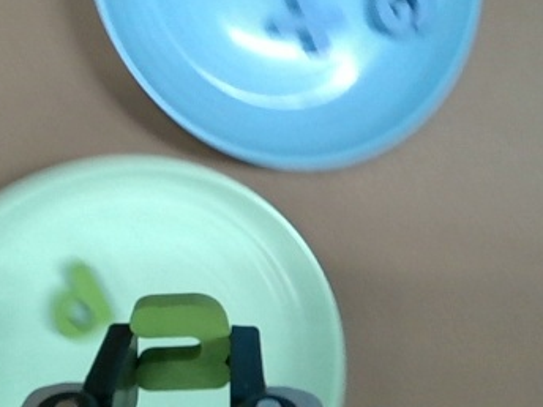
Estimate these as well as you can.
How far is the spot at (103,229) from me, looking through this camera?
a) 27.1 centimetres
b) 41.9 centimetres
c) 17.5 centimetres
a) 27.1 centimetres
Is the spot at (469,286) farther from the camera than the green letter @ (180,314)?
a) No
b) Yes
b) Yes
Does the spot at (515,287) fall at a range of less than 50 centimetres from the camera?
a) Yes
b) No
a) Yes
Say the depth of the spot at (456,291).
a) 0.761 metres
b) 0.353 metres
b) 0.353 metres
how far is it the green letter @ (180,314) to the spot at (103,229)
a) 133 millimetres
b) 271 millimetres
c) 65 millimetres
a) 133 millimetres
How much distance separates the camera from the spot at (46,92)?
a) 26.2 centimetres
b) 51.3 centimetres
a) 26.2 centimetres
